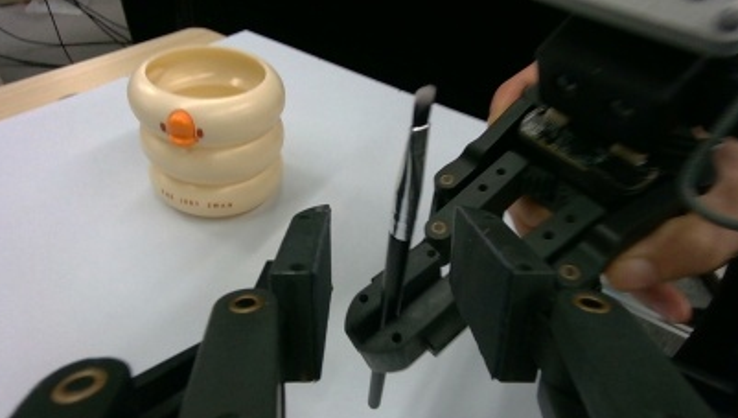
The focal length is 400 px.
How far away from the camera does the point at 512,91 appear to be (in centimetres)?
20.0

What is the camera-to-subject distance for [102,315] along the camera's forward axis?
0.769 ft

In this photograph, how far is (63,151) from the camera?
0.329 meters

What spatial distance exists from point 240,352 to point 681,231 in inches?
5.59

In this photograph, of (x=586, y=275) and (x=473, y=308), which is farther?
(x=586, y=275)

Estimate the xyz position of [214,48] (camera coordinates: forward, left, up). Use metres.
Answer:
(0.298, 0.117, 0.121)

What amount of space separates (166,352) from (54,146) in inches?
9.03

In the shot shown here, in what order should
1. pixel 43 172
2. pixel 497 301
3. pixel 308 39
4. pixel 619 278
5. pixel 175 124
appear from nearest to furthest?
1. pixel 497 301
2. pixel 619 278
3. pixel 175 124
4. pixel 43 172
5. pixel 308 39

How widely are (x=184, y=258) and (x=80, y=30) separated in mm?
1770

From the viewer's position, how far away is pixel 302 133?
40.7 centimetres

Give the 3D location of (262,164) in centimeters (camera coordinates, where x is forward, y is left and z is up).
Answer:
(28.8, 7.7, 3.2)

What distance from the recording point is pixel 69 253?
261mm

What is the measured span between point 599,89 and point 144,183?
0.319 meters

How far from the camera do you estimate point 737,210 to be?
0.443 feet

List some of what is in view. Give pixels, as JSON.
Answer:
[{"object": "brush", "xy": [403, 218]}]

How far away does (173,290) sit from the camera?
255mm

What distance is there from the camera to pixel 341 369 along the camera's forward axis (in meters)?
0.237

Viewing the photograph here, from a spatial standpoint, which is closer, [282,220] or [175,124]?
[175,124]
